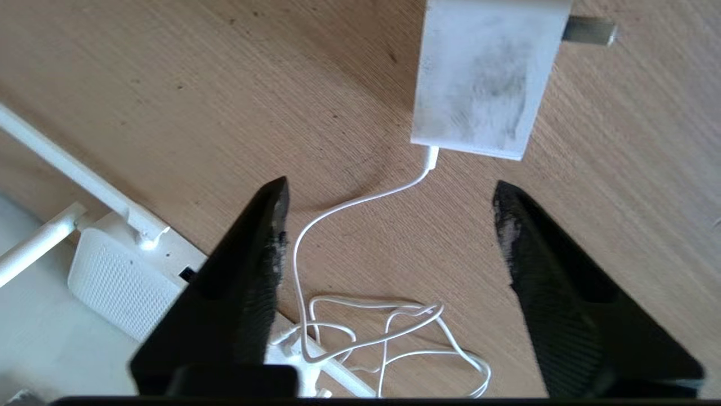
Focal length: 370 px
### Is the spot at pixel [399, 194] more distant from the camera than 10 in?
no

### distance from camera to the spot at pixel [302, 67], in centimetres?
around 17.8 cm

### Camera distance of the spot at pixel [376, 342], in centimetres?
around 28.0 cm

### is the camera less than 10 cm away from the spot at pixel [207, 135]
no

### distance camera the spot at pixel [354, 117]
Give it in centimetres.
around 18.5 cm

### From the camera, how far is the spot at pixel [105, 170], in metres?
around 0.266 m

